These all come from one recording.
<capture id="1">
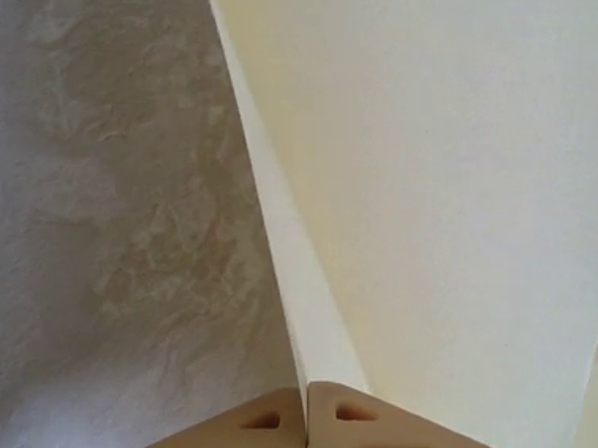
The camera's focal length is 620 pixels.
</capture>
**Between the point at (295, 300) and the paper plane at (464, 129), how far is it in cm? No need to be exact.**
7cm

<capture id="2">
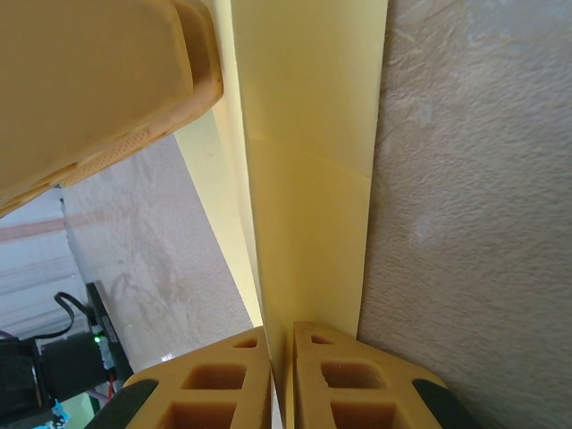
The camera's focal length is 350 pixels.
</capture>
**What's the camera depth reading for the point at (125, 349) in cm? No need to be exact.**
38cm

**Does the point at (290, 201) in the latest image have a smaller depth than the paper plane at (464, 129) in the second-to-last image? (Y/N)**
Y

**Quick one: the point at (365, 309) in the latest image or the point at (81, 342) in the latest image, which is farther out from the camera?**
the point at (81, 342) in the latest image

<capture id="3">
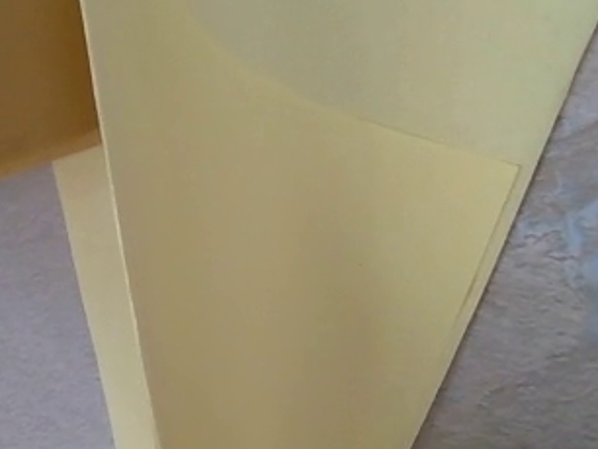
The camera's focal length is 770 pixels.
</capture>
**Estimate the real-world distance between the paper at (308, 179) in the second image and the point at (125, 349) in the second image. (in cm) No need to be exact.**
38cm

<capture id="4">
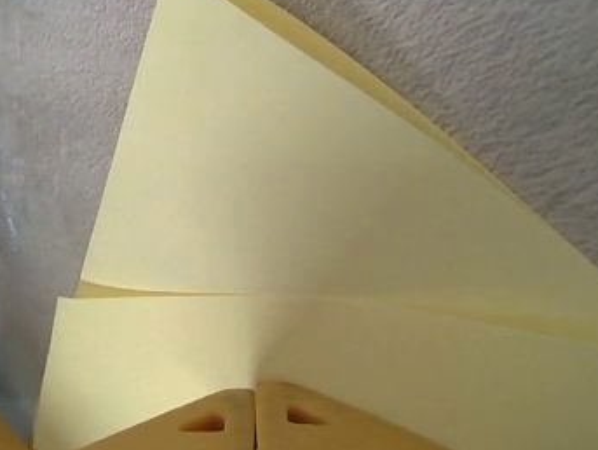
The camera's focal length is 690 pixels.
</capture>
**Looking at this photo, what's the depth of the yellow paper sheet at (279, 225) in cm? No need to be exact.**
8cm

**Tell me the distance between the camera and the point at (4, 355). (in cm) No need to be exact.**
15cm

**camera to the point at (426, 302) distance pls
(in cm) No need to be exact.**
7cm

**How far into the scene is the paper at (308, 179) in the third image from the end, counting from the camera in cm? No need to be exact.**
7cm

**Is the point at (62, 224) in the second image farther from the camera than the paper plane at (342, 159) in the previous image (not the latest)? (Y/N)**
Y

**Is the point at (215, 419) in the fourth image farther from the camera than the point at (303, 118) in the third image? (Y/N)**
N

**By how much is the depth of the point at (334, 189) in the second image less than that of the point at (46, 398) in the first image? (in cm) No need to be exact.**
3cm

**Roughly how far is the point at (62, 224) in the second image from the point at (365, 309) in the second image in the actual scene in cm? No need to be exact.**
69cm

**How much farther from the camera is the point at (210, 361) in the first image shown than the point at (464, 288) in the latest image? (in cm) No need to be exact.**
6cm

